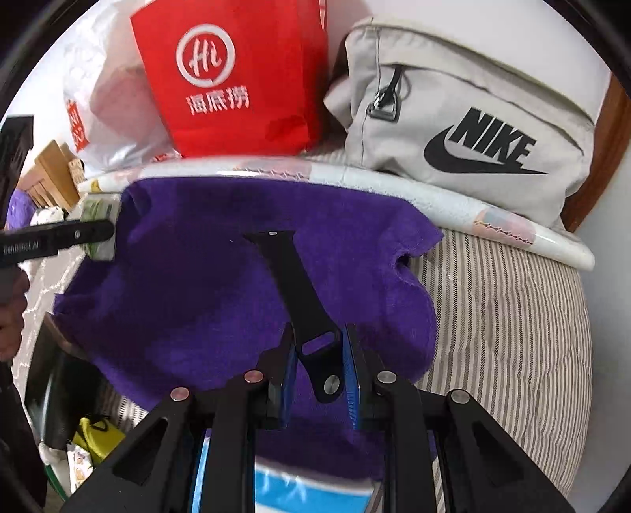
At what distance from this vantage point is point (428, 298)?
0.138 metres

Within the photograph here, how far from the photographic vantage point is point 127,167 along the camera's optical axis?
269 millimetres

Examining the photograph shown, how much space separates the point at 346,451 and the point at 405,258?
128 millimetres

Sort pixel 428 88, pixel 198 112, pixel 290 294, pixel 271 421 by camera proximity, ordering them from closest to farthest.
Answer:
pixel 271 421, pixel 290 294, pixel 428 88, pixel 198 112

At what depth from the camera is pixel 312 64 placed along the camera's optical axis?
0.647ft

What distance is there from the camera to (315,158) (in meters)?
0.293

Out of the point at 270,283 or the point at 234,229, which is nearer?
the point at 270,283

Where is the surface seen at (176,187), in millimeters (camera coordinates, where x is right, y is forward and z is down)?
(-164, 229, -92)

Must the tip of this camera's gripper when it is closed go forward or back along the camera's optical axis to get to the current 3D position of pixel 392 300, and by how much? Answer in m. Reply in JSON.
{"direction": "forward", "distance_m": 0.025}

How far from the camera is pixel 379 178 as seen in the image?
209 mm

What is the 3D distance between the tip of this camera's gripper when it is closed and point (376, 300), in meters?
0.055

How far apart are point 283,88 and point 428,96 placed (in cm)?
14.9

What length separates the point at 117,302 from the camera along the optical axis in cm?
18.4

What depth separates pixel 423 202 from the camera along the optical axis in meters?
0.200

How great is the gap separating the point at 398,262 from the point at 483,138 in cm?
15.4

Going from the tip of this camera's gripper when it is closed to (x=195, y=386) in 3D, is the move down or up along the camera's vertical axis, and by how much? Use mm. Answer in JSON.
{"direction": "down", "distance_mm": 50}

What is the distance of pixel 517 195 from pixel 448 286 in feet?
0.421

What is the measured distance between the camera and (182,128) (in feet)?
0.875

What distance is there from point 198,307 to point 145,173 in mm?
217

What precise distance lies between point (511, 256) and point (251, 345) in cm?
27.2

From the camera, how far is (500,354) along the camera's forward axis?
15.8 centimetres

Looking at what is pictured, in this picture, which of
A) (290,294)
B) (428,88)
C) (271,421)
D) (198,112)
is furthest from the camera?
(198,112)

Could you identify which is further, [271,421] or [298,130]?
[298,130]

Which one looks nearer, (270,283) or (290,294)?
(290,294)

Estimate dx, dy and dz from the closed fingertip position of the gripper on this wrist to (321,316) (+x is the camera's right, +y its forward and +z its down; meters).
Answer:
(-0.001, -0.005, -0.012)

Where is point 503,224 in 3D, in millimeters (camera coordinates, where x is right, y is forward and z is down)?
(181, 189, -44)

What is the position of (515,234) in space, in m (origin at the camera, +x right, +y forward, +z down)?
(0.200, 0.188, -0.035)
